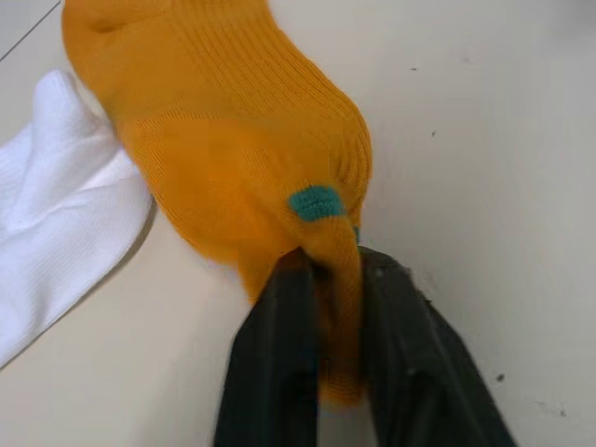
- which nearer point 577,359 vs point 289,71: point 577,359
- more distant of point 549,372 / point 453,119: point 453,119
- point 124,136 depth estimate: 0.133 meters
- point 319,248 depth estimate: 0.080 meters
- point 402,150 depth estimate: 0.113 meters
